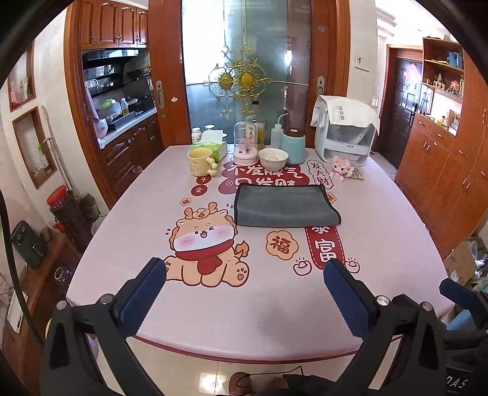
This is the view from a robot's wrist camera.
breadth of the teal canister near <292, 143> (centimetres): 10.3
the teal canister near <292, 143> distance from the yellow mug near <202, 164> (centimetres): 35.1
